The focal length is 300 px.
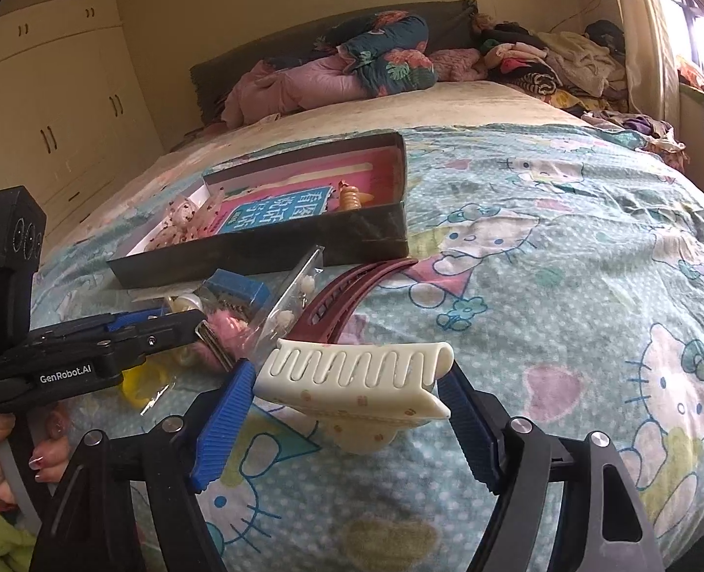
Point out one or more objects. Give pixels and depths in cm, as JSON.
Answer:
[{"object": "maroon hairband", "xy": [359, 285], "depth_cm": 16.3}]

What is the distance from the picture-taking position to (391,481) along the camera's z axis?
10.3 cm

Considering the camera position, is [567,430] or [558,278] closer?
[567,430]

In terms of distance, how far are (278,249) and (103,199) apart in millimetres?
2600

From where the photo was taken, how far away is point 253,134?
932 mm

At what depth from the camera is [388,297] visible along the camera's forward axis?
178 mm

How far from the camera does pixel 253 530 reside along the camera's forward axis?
0.309ft

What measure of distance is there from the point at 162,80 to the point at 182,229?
2.903 m

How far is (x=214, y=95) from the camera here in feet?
5.966

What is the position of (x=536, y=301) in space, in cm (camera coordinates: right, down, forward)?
(10.1, 0.8, 14.2)

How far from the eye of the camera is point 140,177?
1.178 meters

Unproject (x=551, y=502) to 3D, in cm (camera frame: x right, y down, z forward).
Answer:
(7.9, 8.5, 7.5)

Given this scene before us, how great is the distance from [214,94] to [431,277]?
247.3 cm

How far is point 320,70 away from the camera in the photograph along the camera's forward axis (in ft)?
3.514

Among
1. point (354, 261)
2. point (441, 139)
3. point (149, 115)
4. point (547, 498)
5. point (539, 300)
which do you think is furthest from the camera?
point (149, 115)

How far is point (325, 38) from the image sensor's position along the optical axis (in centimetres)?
127.8

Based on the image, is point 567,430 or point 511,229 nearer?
point 567,430

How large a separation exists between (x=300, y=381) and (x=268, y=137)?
0.794 meters
